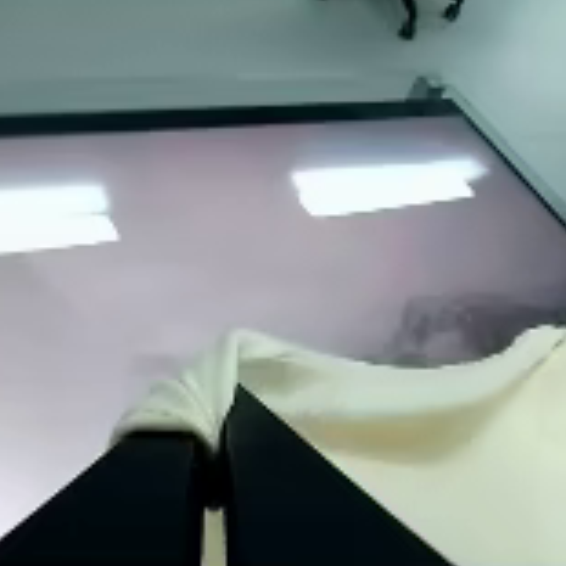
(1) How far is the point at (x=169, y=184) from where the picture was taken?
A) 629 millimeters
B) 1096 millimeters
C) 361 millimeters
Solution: B) 1096 millimeters
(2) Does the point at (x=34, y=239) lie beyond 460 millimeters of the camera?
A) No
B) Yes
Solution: B) Yes
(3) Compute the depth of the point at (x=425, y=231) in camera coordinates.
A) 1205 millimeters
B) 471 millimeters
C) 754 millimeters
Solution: A) 1205 millimeters
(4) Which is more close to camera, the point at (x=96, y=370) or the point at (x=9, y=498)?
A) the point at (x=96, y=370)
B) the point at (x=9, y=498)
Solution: B) the point at (x=9, y=498)
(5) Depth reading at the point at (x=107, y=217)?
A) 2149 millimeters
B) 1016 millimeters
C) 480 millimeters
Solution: B) 1016 millimeters
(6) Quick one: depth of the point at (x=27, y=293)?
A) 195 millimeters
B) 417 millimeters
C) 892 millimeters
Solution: C) 892 millimeters
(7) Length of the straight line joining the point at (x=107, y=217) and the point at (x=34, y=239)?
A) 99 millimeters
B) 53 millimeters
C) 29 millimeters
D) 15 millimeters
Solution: A) 99 millimeters
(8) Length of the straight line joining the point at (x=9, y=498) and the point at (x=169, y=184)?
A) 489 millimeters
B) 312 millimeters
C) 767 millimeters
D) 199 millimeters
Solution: A) 489 millimeters
